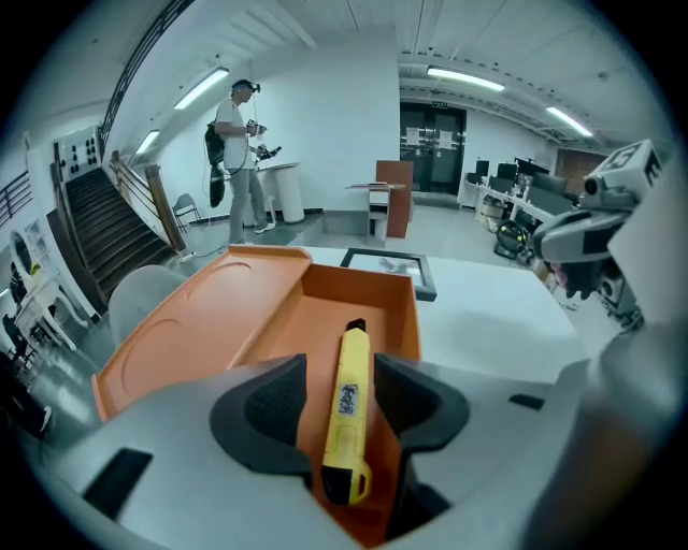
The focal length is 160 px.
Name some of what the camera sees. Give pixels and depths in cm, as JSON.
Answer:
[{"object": "open orange box", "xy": [312, 323], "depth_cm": 19.0}]

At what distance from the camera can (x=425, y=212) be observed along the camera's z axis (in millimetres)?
3242

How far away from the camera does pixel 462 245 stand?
2031mm

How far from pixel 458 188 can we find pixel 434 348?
16.815ft

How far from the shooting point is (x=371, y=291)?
0.632ft

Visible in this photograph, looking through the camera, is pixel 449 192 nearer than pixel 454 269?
No

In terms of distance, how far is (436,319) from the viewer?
0.189 m

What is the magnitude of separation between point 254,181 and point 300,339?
1999 millimetres

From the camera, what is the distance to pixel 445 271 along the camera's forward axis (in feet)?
0.899

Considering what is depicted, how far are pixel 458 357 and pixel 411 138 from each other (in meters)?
5.124

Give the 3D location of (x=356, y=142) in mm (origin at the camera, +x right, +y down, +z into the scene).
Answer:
(160, -1668, 1700)

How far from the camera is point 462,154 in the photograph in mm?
2966

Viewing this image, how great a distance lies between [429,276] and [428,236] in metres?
2.391

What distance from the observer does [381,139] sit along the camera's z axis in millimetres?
1623

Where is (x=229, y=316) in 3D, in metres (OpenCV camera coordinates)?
(-0.097, 0.035, 0.119)

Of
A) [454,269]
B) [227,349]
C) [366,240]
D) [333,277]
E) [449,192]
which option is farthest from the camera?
[449,192]

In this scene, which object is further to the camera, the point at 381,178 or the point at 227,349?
the point at 381,178

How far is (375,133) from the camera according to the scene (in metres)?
1.595
